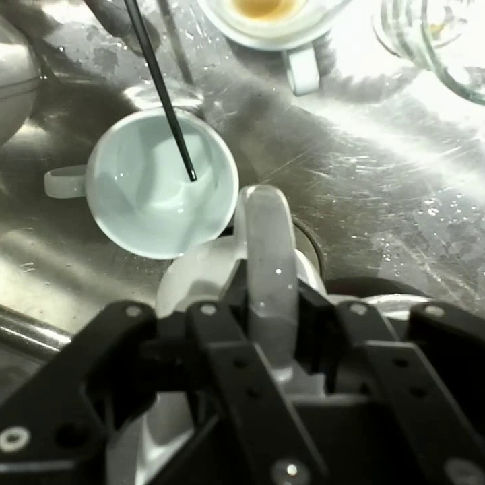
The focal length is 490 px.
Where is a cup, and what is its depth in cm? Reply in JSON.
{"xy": [160, 213], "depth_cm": 33.5}
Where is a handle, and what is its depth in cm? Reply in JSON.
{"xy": [62, 179], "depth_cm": 29.4}
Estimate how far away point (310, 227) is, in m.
0.36
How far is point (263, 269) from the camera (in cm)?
14.9
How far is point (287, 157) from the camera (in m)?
0.34
